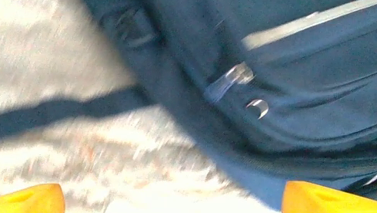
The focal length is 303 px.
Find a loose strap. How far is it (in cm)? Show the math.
Location: (57, 112)
Edges: (58, 96), (63, 121)
Apparent span = sqrt((63 - 58)^2 + (121 - 96)^2) = 25 px
Physical span ≈ 2.2 cm
Depth = focal length * physical span / apparent span = 303 * 2.2 / 25 = 26.7 cm
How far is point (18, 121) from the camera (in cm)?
25.4
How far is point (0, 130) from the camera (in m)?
0.25
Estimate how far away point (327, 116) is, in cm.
22.4
